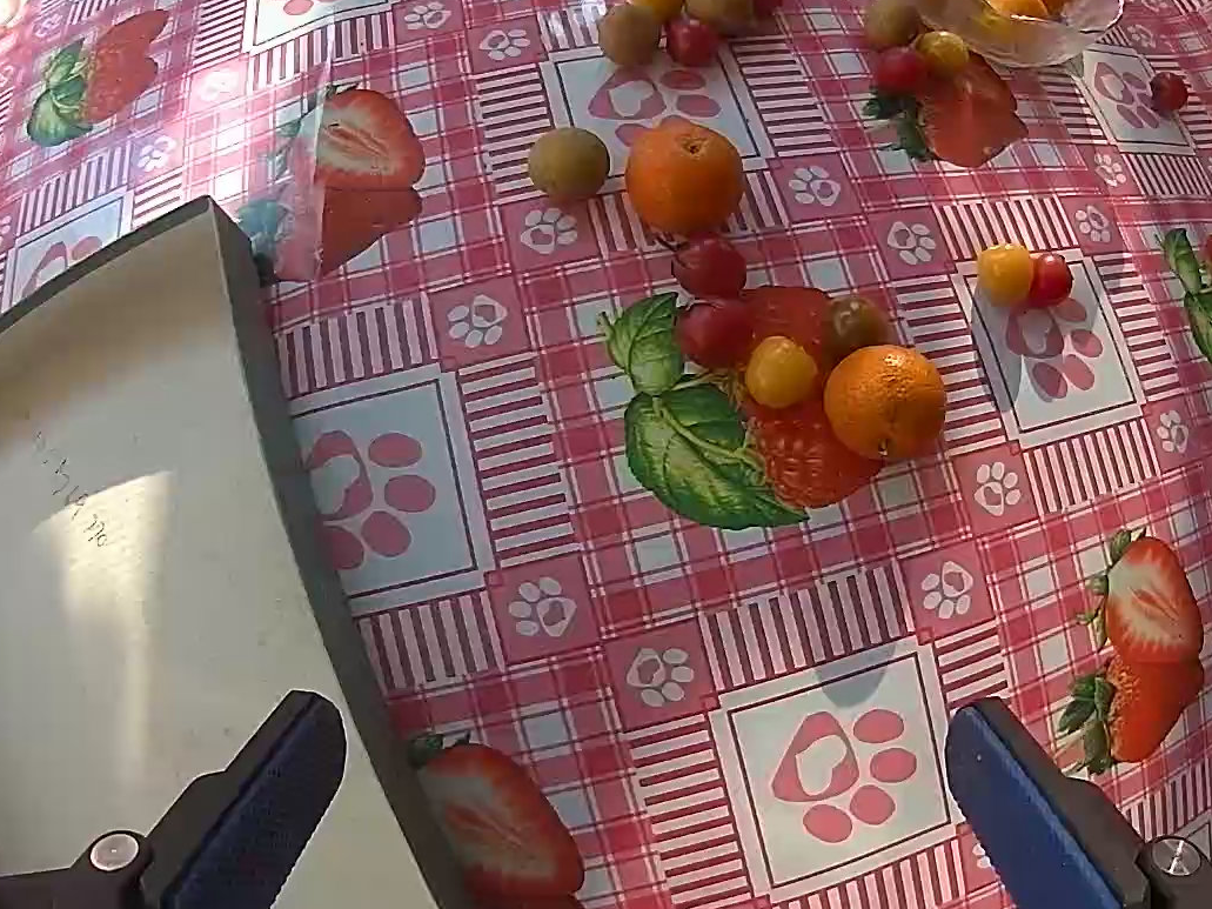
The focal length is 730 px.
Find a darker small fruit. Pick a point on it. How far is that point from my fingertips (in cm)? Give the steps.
Where the fingertips would meet: pixel (639, 677), depth ≈ 13.1 cm
Darker small fruit: pixel (708, 267), depth ≈ 22.0 cm
Ahead = object depth - fingertip depth = 22.0 - 13.1 = 8.9 cm
Right of the fingertips ≈ 2.1 cm
Down from the fingertips ≈ -10.4 cm
Total distance = √(ahead² + right² + down²) = √(8.9² + 2.1² + (-10.4)²) = 13.8 cm
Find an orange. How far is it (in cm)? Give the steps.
Position in the image: (884, 400)
Edge pixels: (878, 345), (891, 459)
Size in the image = √((891 - 878)² + (459 - 345)²) = 115 px
True size ≈ 3.4 cm
Distance = focal length · true size / size in the image = 730 · 3.4 / 115 = 21.6 cm
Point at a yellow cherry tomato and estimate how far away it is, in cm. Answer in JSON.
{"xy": [1009, 261], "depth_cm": 22.9}
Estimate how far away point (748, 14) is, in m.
0.244
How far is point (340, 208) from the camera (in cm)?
23.4
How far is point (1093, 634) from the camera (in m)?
0.226
